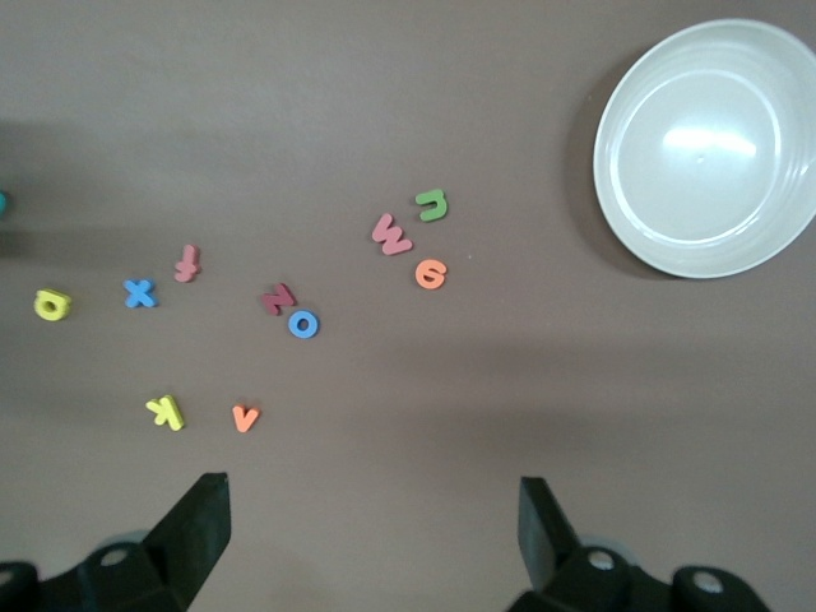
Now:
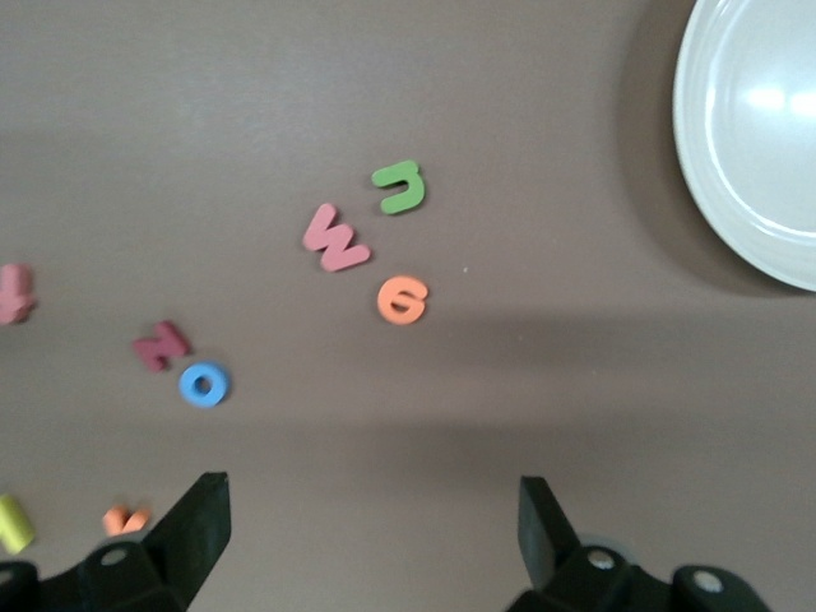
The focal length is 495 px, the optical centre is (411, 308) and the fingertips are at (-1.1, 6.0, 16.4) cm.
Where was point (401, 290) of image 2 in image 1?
[430, 268]
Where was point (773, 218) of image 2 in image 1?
[656, 229]
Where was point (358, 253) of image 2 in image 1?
[405, 244]
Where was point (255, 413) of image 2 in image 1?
[334, 344]
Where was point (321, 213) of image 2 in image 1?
[384, 219]
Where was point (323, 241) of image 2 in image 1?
[383, 236]
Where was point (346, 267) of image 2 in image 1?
[397, 252]
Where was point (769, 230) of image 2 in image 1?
[653, 237]
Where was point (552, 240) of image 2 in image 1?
[524, 240]
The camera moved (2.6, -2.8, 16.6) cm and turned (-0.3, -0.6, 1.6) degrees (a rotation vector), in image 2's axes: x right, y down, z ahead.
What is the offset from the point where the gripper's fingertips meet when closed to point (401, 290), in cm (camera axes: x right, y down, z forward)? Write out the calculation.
In image 1: (430, 268)
Lens distortion: small
Corrected for the turn = (430, 268) rotated by (0.3, 0.6, -1.6) degrees = (434, 265)
Disparity in x = 434 - 401 = 33 px
Pixels from centre = 434 - 411 = 23 px
Depth = (focal length * move right - pixels from centre * move ahead) / disparity = (495 * 2.6 - 23 * 16.6) / 33 = (1287 - 381.8) / 33 = 905.2 / 33 = 27.4 cm
Right of the camera = (x - centre x) * depth / focal length = (401 - 411) * 27.4 / 495 = -0.6 cm
Down from the camera = (y - centre y) * depth / focal length = (290 - 308) * 27.4 / 495 = -1.0 cm
Offset = (right, down, depth) - fingertips = (-0.6, -1.0, 27.4) - (-1.1, 6.0, 16.4) = (0.5, -7.0, 11.0) cm
Between the fingers? no
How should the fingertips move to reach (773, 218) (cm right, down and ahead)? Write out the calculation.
In image 1: (656, 229)
Lens distortion: small
Corrected for the turn = (656, 229) rotated by (0.3, 0.6, -1.6) degrees = (660, 219)
Disparity in x = 660 - 773 = -113 px
Pixels from centre = 660 - 411 = 249 px
Depth = (focal length * move right - pixels from centre * move ahead) / disparity = (495 * 2.6 - 249 * 16.6) / (-113) = (1287 - 4133.4) / (-113) = -2846.4 / (-113) = 25.2 cm
Right of the camera ~ 18.7 cm
Down from the camera ~ -4.6 cm
Offset = (right, down, depth) - fingertips = (18.7, -4.6, 25.2) - (-1.1, 6.0, 16.4) = (19.8, -10.6, 8.8) cm
Between the fingers? no
